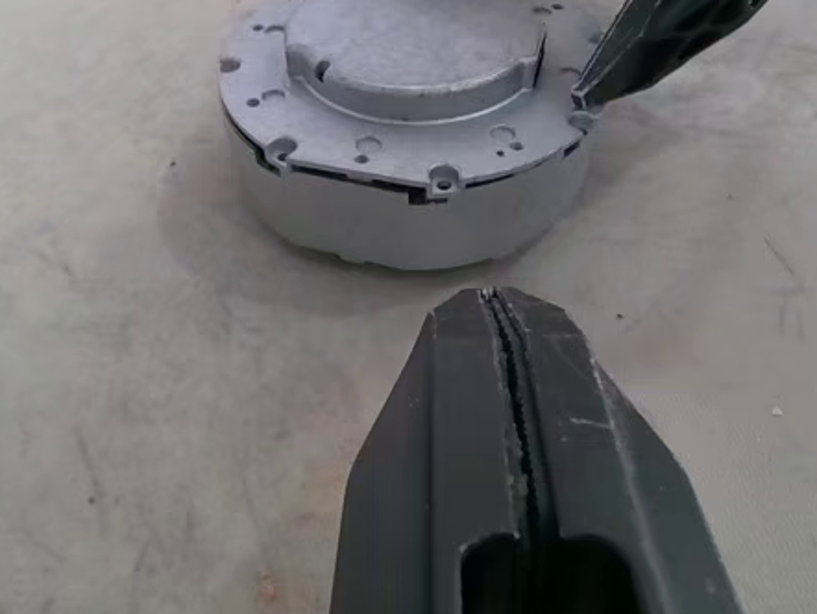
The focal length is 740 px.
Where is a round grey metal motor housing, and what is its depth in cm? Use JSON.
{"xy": [409, 130], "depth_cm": 14.9}
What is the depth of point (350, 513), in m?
0.07
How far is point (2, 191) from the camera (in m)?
0.18
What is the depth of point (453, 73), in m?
0.15
